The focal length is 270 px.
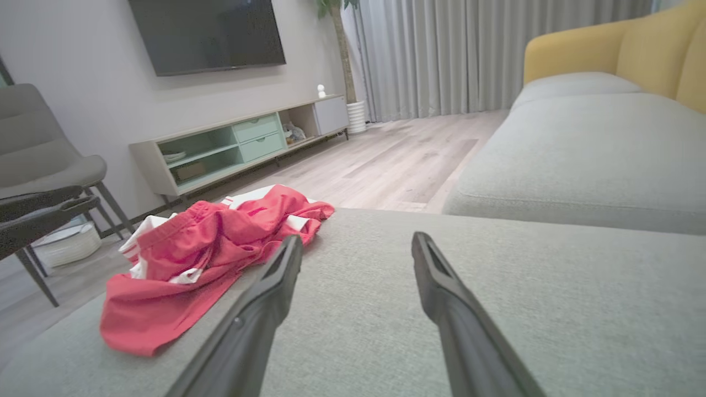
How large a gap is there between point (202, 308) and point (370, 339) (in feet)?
0.631

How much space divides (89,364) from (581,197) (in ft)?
2.255

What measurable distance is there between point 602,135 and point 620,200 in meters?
0.264

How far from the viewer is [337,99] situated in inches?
112.96

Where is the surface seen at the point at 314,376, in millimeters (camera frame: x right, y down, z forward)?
(-28, 113, 196)

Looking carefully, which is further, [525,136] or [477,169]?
[525,136]

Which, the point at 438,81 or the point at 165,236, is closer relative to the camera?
the point at 165,236

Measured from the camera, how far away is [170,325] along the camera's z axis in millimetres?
277

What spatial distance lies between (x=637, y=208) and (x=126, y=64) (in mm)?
2525

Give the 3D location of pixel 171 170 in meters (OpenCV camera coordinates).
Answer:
(-1.288, -0.364, 1.902)

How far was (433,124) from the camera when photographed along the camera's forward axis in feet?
9.780

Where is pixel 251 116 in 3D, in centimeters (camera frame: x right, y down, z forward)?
(-78.1, -80.8, 207.1)

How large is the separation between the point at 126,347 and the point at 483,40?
3747 mm

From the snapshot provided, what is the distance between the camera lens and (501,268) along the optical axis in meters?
0.255

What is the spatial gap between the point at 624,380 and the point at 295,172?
223.6 cm

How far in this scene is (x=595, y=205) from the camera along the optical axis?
16.41 inches

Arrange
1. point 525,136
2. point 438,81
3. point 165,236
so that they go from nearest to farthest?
point 165,236, point 525,136, point 438,81

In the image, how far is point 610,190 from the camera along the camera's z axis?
16.41 inches

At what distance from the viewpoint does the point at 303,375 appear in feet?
0.655

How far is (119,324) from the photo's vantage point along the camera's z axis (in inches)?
10.36

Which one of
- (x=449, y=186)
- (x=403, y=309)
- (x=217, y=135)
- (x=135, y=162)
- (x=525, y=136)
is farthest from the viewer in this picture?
(x=217, y=135)

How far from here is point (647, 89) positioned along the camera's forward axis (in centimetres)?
119.0

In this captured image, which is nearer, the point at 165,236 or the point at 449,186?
the point at 165,236
